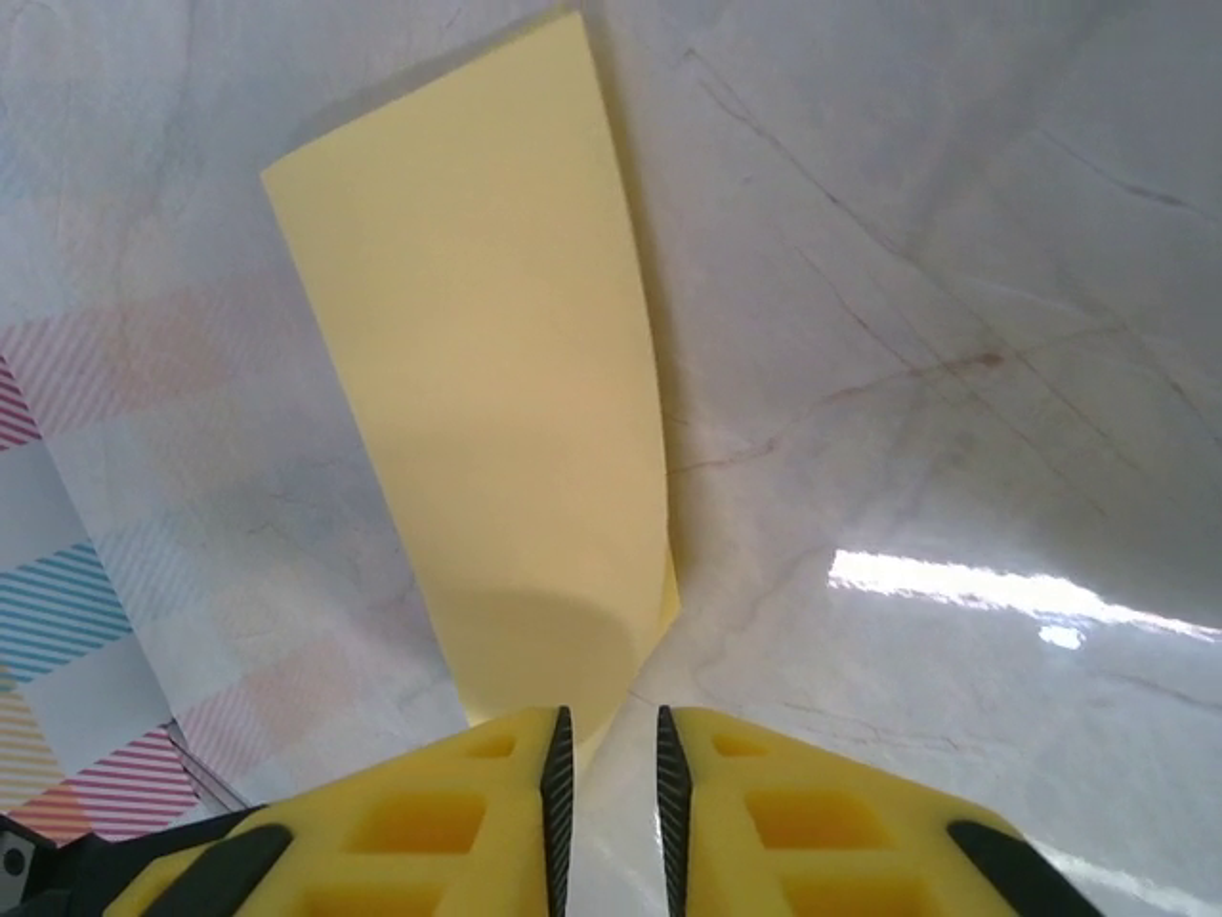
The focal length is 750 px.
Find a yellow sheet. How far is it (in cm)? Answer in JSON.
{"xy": [455, 224], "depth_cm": 14.7}
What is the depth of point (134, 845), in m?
0.16
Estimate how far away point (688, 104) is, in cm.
10.7
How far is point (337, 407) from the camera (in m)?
0.21
